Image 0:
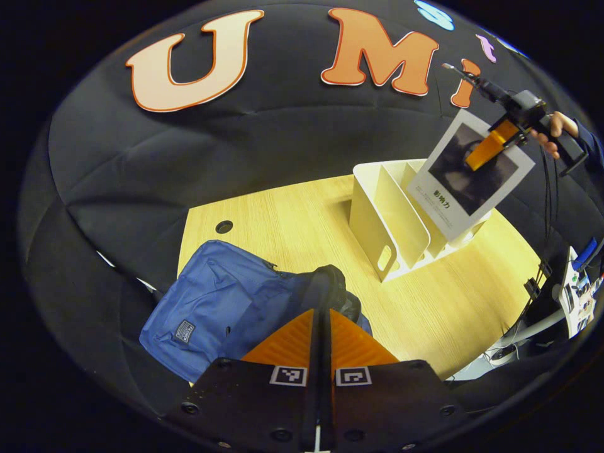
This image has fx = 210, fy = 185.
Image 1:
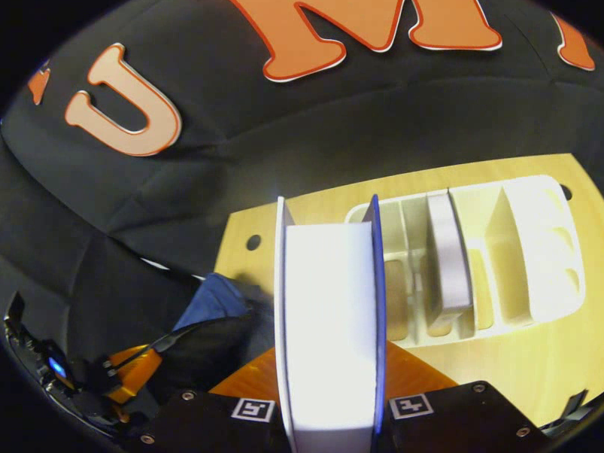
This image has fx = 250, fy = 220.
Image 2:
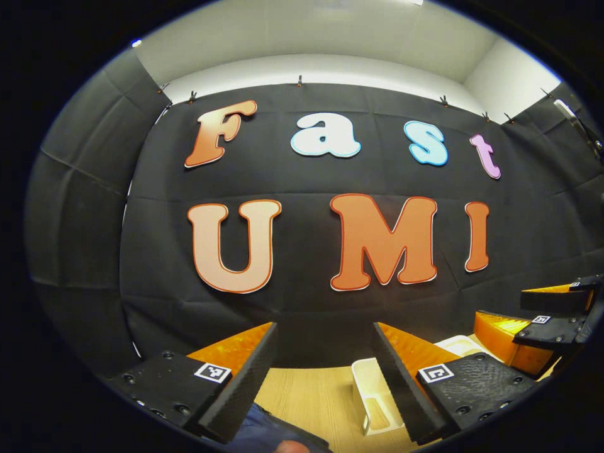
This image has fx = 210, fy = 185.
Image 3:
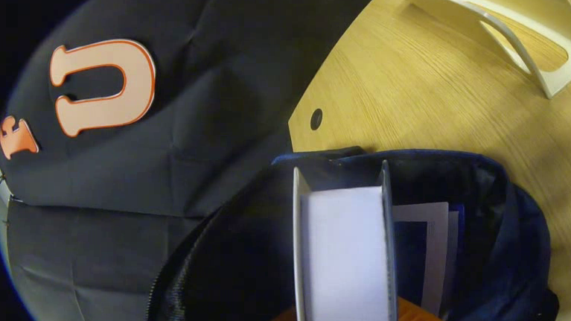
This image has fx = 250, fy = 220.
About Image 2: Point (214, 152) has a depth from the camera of 62.4cm.
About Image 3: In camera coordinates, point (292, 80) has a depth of 62.4cm.
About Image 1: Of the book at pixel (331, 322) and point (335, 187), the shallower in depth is the book at pixel (331, 322).
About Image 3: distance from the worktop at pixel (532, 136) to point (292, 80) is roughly 56.2cm
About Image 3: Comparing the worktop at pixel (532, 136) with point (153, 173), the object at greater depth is point (153, 173).
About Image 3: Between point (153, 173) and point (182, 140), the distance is 12.7cm.
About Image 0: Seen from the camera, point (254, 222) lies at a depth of 55.7cm.
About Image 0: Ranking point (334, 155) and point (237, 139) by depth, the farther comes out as point (334, 155).
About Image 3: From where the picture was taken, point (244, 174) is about 73.8cm away.
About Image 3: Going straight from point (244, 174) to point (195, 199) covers 17.1cm.
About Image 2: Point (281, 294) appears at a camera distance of 54.0cm.
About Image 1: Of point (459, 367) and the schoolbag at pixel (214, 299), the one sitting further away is the schoolbag at pixel (214, 299).
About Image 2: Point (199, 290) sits 55.0cm from the camera.
